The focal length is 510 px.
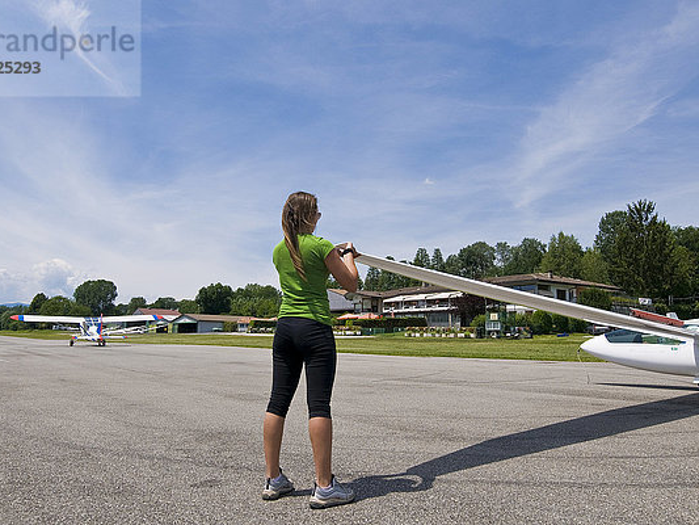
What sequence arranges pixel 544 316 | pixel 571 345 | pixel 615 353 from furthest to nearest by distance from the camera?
pixel 544 316, pixel 571 345, pixel 615 353

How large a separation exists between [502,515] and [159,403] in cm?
652

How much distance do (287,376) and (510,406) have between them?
4.96 metres

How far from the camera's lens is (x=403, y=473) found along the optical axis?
415 cm

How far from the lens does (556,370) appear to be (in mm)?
13544

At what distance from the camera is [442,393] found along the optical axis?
9.18 meters

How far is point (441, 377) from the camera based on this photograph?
481 inches

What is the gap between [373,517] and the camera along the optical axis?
3.15 metres

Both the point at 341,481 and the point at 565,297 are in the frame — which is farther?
the point at 565,297

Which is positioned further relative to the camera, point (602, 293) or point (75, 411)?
point (602, 293)

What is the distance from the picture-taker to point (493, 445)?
507 centimetres

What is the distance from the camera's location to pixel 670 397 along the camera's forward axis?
855 cm

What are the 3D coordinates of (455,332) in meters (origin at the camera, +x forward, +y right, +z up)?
(46.28, 9.57, -6.36)

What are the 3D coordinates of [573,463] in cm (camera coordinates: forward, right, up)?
(438, 190, -171)

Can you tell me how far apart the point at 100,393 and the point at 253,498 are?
24.4 feet

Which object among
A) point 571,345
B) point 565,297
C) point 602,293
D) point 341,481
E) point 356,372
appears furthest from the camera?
point 565,297

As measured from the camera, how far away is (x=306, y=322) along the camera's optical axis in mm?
3642

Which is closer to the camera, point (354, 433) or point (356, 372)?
point (354, 433)

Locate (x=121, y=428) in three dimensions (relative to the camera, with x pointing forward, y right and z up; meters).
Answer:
(6.07, -2.75, -2.00)

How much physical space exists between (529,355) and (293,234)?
18.8 m

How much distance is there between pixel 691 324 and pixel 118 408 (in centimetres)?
1077

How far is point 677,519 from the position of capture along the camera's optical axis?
10.1 feet

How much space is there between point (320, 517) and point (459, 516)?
2.81 ft
